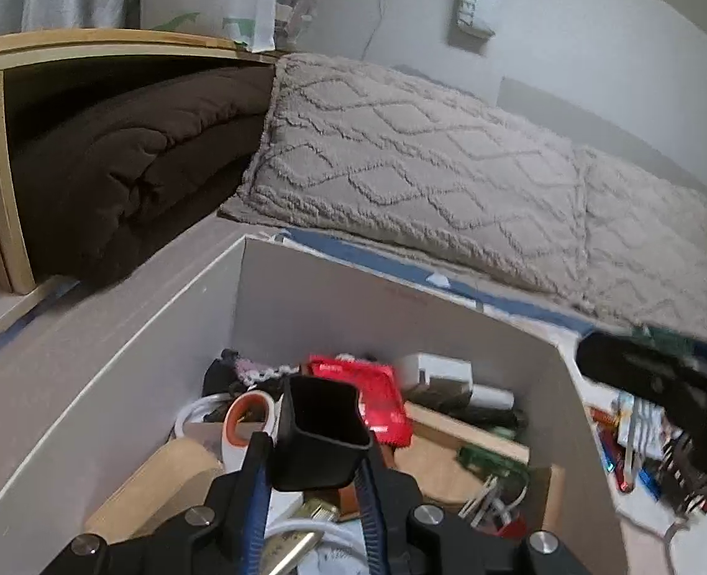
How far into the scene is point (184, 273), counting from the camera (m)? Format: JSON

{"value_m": 0.435}

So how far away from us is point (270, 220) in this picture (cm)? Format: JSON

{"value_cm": 60.5}

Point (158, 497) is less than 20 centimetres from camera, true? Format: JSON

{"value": true}

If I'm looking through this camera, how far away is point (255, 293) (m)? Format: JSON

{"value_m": 0.286}

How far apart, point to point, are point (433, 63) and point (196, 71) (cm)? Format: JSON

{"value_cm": 73.6}

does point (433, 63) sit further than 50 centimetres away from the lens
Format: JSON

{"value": true}

